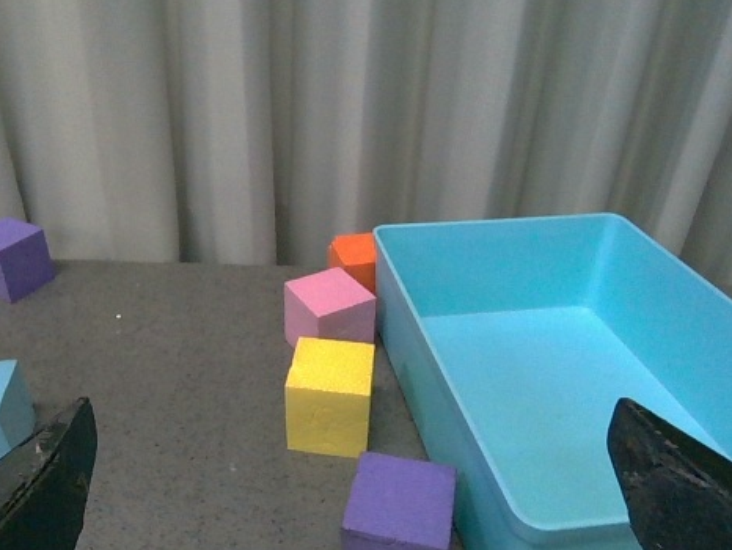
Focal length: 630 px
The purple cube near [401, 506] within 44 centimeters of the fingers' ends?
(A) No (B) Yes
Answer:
B
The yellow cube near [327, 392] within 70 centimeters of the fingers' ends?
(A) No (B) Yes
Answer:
B
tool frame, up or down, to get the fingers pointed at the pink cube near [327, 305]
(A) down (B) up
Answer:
A
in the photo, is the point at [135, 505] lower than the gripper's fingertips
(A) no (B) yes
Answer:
B
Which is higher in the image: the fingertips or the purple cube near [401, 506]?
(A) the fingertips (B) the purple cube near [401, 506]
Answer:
A
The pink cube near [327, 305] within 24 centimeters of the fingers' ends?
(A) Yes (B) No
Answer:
B
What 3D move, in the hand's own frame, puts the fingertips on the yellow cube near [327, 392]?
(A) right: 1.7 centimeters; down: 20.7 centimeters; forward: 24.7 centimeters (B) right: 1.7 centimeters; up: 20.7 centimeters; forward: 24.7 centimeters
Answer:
A
